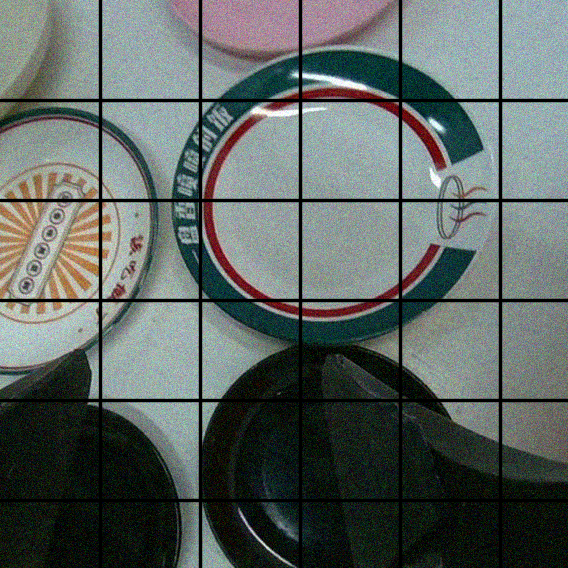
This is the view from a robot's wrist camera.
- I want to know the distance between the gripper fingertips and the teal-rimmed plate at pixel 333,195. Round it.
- roughly 22 centimeters
